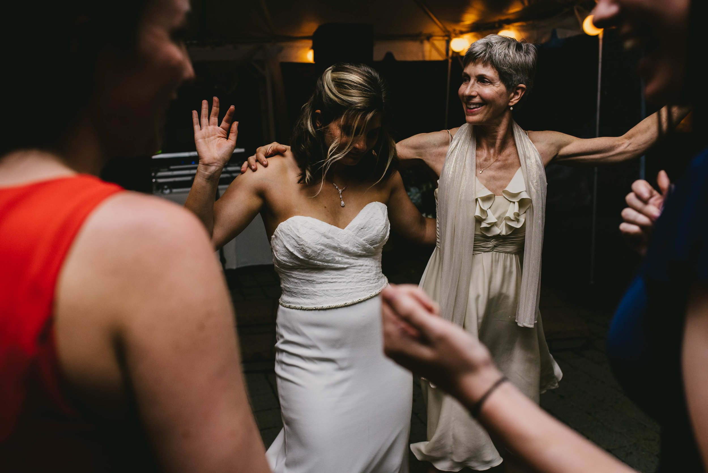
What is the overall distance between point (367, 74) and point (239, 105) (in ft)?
18.6

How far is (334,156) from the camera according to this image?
8.03ft

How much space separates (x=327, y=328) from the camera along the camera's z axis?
239 cm

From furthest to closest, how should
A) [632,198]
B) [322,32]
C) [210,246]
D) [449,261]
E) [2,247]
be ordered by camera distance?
1. [322,32]
2. [449,261]
3. [632,198]
4. [210,246]
5. [2,247]

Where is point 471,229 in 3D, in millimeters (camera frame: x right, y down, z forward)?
(615, -36, 2705)

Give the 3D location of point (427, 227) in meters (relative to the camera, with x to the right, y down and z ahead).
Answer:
(0.43, -0.05, 2.98)

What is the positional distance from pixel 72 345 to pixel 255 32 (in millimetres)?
6852

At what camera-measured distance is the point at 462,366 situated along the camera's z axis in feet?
2.62

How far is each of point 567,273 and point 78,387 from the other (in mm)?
6929

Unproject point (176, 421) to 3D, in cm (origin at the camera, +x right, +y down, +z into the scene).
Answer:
(-24, 26, 71)

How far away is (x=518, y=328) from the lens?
283cm

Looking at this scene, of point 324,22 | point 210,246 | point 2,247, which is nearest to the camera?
point 2,247

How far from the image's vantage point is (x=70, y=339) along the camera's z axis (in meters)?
0.65

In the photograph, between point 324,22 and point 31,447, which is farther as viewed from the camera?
point 324,22

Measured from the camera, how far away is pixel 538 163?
2.77 metres

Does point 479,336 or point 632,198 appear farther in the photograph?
point 479,336

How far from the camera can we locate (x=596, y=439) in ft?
11.0

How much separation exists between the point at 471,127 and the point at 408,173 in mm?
4416

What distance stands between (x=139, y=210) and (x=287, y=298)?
183 centimetres

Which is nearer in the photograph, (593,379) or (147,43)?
(147,43)

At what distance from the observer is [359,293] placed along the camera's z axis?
246cm

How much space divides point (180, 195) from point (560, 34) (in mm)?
4708

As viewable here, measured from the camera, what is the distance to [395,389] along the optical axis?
2441 mm
